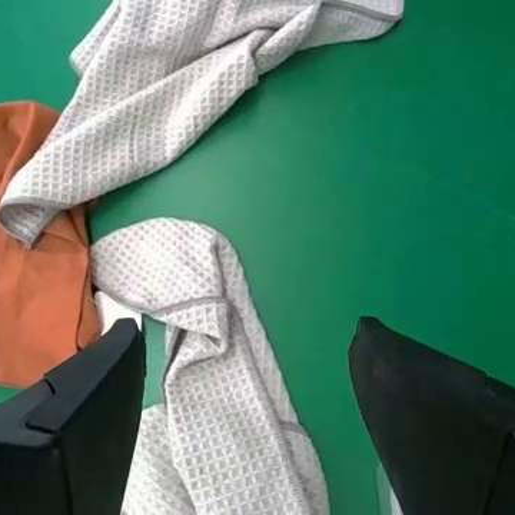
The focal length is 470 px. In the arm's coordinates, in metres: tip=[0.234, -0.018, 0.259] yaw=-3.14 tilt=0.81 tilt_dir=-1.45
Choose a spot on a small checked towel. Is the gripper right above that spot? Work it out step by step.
Small checked towel: at (225, 459)
Spot straight below the gripper: (258, 435)
Offset right in the picture ≈ -0.022 m
Offset up in the picture ≈ -0.016 m
Picture right, in the arm's axes = (cos(yaw), sin(yaw)) = (cos(-3.14), sin(-3.14)) = (-1.000, -0.002)
Picture up, in the arm's axes = (-sin(yaw), cos(yaw)) = (0.002, -1.000)
Move = offset right * picture right + offset up * picture up = -0.022 * (-1.000, -0.002) + (-0.016) * (0.002, -1.000) = (0.022, 0.016) m
Target = tip + move = (0.234, -0.018) + (0.022, 0.016) = (0.256, -0.002) m
Distance to move = sqrt(0.022^2 + 0.016^2) = 0.027 m
Lined up (within 0.02 m)? 0.027 >= 0.02, so no
